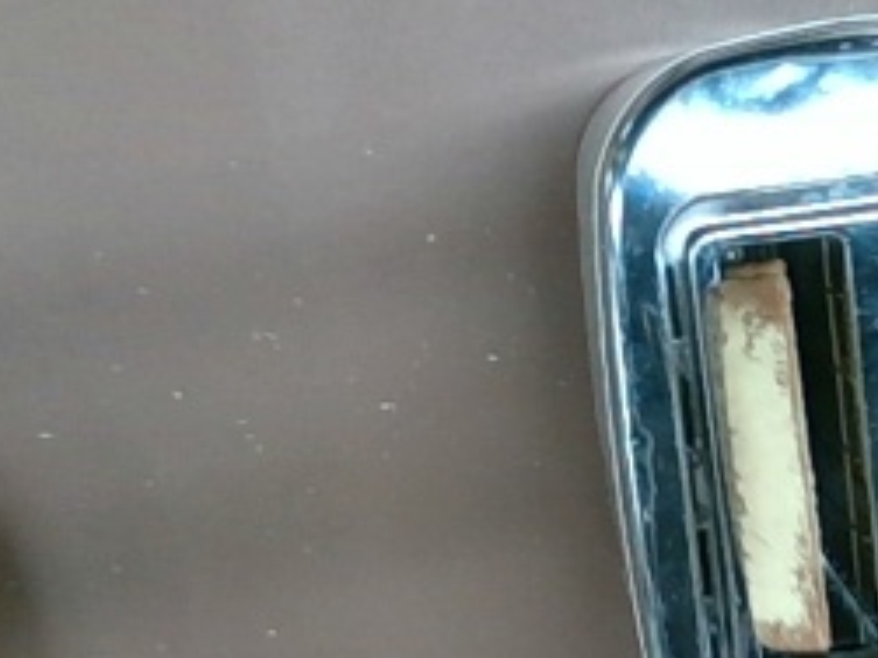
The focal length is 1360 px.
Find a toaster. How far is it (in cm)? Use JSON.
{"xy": [848, 117], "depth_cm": 37.1}
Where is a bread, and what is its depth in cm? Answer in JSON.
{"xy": [764, 453], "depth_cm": 39.6}
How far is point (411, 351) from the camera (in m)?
0.556
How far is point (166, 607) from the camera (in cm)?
56.9
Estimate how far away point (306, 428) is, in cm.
56.0
